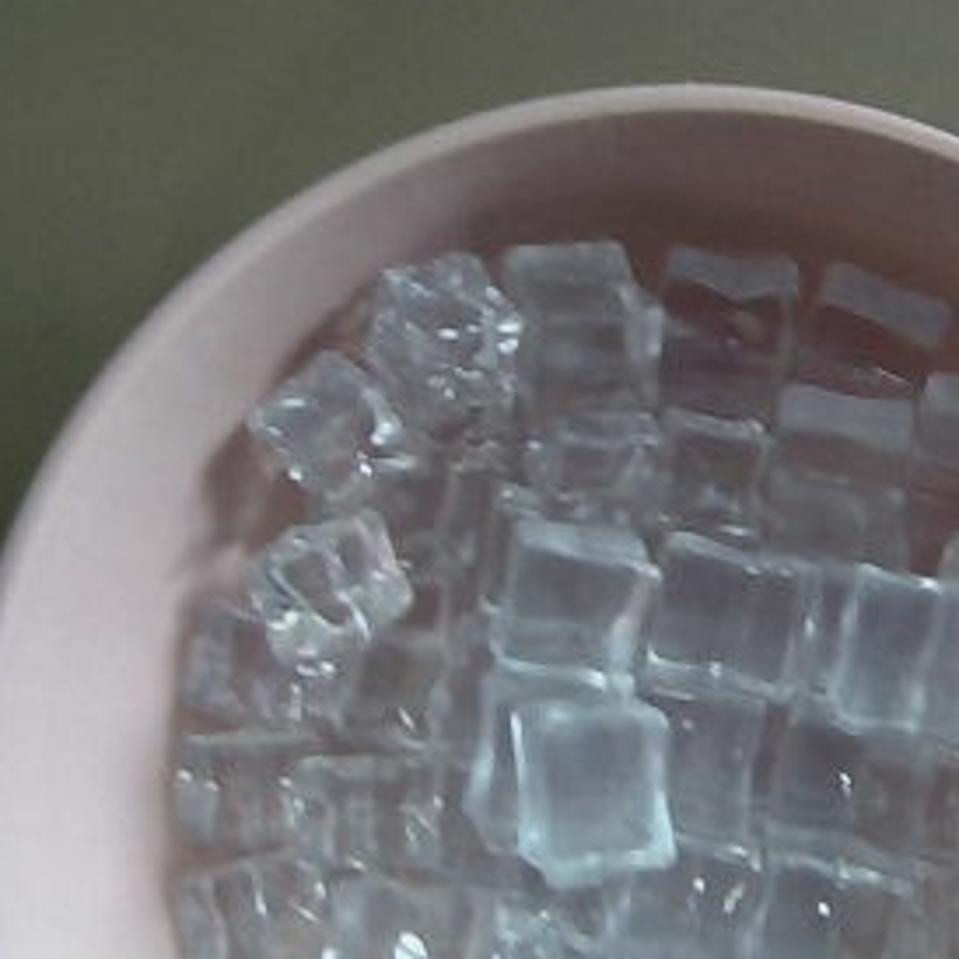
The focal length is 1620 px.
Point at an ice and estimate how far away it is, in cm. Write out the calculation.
Location: (589, 754)
Edge pixels: (588, 702), (598, 880)
Apparent span = sqrt((598 - 588)**2 + (880 - 702)**2) = 178 px
Actual span ~ 3.0 cm
Depth = focal length * actual span / apparent span = 1620 * 3.0 / 178 = 27.3 cm
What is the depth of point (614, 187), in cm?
24.8
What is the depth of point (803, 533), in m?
0.268
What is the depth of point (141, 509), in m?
0.245
